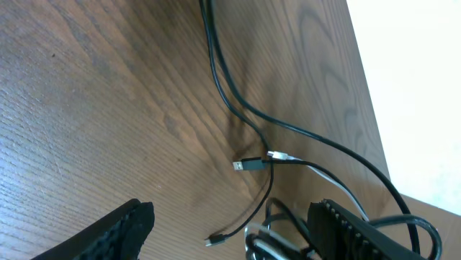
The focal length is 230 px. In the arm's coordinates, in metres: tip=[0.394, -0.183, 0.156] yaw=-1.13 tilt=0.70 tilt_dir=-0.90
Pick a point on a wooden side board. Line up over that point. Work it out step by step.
Wooden side board: pixel (120, 129)
Going straight down, the gripper lands at: (118, 124)
Gap right in the image ≈ 0.001 m
Gap up in the image ≈ -0.006 m
Image right, in the arm's axes = (cos(yaw), sin(yaw)) = (cos(-1.13), sin(-1.13)) = (0.427, -0.904)
Image up, in the arm's axes = (-sin(yaw), cos(yaw)) = (0.904, 0.427)
Move = gap right × image right + gap up × image up = 0.001 × (0.427, -0.904) + (-0.006) × (0.904, 0.427) = (-0.005, -0.003) m
Target = tip + move = (0.394, -0.183) + (-0.005, -0.003) = (0.389, -0.186) m
Length of the move = √((-0.005)² + (-0.003)²) = 0.006 m
Already lined up (within 0.02 m)? 0.006 < 0.02, so yes
